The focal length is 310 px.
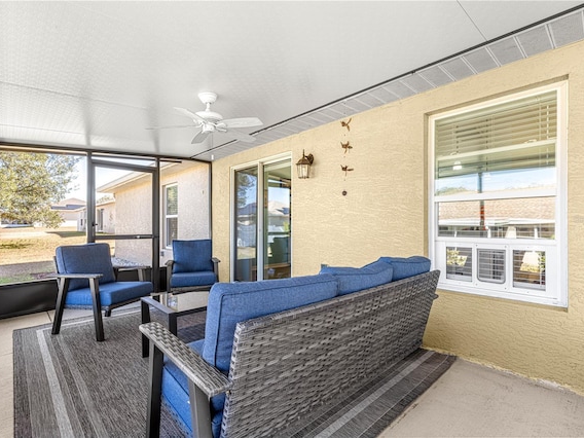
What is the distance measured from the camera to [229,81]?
8.60ft

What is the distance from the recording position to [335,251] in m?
3.72

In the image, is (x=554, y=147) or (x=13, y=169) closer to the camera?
(x=554, y=147)

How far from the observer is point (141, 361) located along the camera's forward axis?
8.46ft

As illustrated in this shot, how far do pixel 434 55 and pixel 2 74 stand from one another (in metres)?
3.34

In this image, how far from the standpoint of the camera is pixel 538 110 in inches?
96.1

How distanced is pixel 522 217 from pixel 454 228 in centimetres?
51

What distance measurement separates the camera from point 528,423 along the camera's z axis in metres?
1.88

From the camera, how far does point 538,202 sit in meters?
2.42

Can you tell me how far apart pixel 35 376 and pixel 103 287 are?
1.25 meters

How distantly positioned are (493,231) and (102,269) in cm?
416

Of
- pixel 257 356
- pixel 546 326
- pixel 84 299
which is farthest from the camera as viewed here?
pixel 84 299

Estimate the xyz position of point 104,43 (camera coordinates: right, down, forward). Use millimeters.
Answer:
(-1263, -1178, 2024)

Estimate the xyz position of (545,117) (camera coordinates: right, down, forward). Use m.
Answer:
(1.92, -0.77, 2.40)

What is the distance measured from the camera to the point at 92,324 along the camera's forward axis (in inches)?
138

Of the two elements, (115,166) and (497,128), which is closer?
(497,128)

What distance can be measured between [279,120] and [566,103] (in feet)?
8.47

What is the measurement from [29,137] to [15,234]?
4.41 ft

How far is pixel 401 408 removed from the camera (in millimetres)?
1967

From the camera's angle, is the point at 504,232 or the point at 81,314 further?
the point at 81,314

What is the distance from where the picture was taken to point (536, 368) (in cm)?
235

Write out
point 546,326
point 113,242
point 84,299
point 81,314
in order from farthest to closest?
point 113,242, point 81,314, point 84,299, point 546,326

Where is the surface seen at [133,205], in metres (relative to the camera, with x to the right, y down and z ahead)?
(-2.74, -0.24, 5.20)
